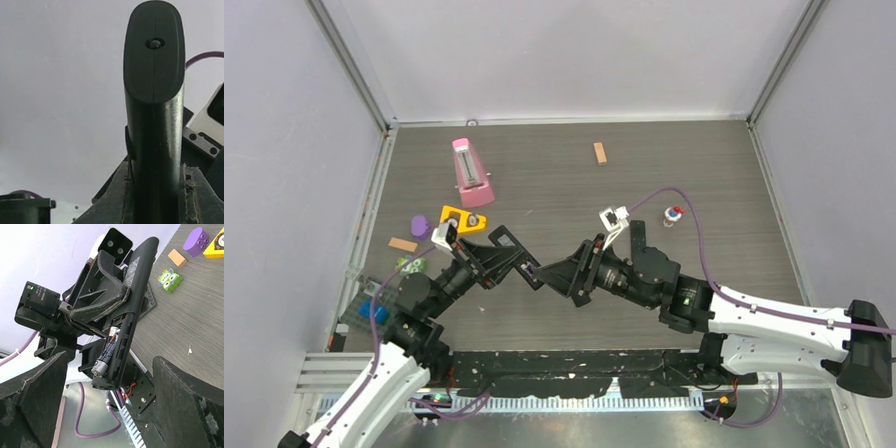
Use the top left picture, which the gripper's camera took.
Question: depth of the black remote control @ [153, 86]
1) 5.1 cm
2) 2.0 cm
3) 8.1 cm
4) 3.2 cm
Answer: 3

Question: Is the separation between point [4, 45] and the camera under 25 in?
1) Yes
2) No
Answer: 2

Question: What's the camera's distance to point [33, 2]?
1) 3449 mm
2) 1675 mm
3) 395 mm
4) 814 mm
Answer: 4

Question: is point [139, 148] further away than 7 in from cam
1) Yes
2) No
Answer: 2

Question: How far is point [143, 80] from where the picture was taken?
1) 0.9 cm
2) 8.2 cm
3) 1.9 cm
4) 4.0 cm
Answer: 2

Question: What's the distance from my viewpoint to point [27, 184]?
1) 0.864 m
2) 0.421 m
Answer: 1

